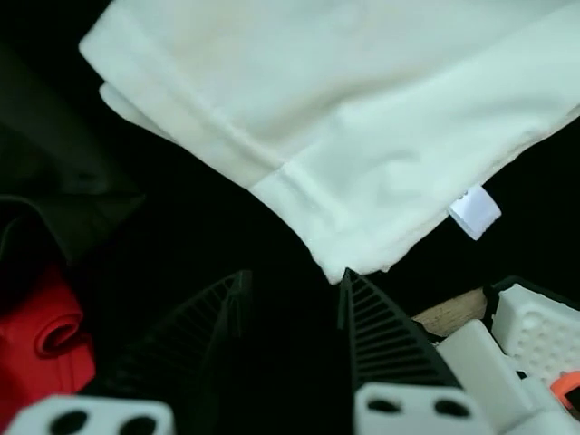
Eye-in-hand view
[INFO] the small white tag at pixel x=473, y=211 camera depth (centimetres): 17.9
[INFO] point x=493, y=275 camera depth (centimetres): 19.8
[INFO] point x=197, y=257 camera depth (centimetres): 19.8
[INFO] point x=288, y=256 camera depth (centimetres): 19.7
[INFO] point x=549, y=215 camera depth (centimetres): 18.5
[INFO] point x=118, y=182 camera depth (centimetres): 18.2
